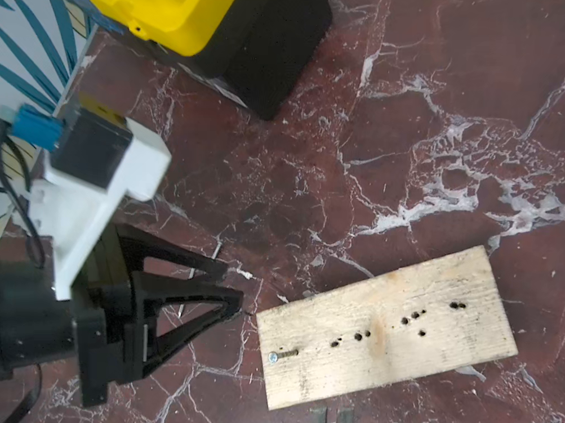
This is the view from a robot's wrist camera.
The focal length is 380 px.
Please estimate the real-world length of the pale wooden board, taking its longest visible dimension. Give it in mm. Roughly 199 mm.
